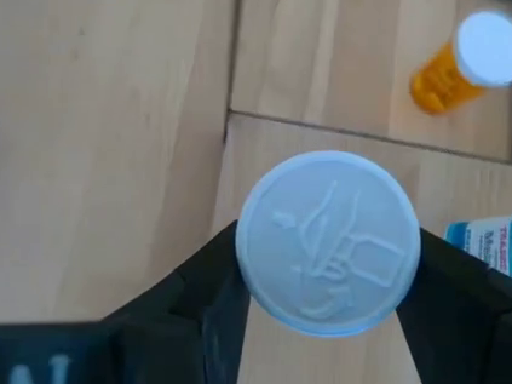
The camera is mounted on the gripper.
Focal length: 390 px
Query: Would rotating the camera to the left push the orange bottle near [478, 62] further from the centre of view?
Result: Yes
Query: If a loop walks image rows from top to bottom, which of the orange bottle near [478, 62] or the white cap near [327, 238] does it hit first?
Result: The orange bottle
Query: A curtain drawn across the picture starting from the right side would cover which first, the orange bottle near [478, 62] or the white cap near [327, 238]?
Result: The orange bottle
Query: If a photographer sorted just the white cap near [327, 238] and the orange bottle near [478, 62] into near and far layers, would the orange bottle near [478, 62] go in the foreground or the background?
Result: The background
